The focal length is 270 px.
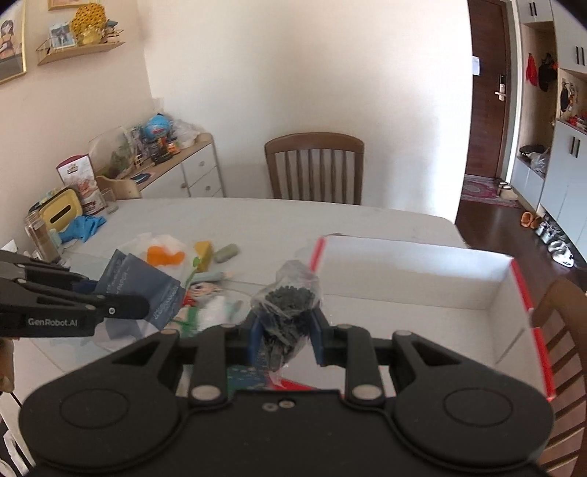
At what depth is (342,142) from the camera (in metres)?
1.113

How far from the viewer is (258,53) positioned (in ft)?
3.322

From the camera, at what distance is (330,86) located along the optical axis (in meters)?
1.049

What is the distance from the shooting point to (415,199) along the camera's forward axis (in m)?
1.267

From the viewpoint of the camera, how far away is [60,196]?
0.681 m

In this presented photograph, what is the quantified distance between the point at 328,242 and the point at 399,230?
10.13 inches

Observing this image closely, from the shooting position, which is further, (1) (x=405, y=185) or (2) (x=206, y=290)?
(1) (x=405, y=185)

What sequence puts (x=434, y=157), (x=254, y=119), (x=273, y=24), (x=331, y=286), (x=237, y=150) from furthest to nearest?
(x=237, y=150), (x=254, y=119), (x=434, y=157), (x=273, y=24), (x=331, y=286)

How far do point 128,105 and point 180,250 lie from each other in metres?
1.386

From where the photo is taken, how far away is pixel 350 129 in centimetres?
115.3

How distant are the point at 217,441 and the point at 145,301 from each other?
16.1 cm

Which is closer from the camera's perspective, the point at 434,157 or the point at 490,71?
the point at 434,157

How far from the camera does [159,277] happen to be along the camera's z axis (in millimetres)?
186

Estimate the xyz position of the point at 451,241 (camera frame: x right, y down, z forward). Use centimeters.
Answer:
(34.0, -2.0, 49.8)

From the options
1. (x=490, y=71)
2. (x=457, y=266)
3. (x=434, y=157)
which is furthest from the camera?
(x=490, y=71)

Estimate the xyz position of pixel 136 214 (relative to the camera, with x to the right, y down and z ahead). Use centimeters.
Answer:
(-47.6, -11.3, 75.9)

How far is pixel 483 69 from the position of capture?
5.647 ft

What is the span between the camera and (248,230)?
23.84 inches

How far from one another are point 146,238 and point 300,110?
3.841 feet

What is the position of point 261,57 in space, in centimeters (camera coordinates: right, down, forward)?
(-12.1, -88.8, 102.6)

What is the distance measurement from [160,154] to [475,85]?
2848 mm

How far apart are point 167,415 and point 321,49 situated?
1.292 metres

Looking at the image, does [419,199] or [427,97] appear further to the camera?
[419,199]
